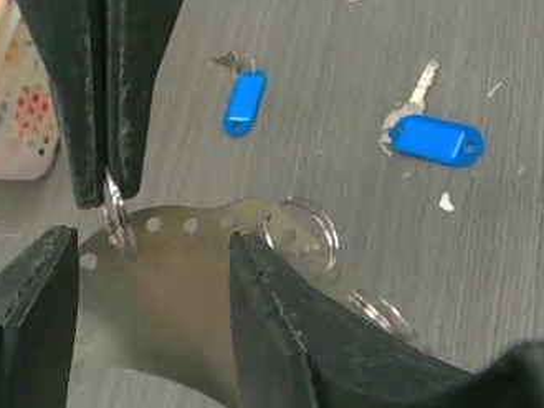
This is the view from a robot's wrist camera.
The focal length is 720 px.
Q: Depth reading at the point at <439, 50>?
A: Around 41.1 cm
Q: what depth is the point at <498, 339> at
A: Around 33.8 cm
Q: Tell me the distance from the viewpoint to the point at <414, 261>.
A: Around 37.1 cm
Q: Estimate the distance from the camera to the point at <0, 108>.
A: Around 47.2 cm
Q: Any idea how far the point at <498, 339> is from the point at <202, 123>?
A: Around 23.6 cm
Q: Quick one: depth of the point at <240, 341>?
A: Around 12.5 cm
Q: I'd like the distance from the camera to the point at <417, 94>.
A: Around 40.5 cm
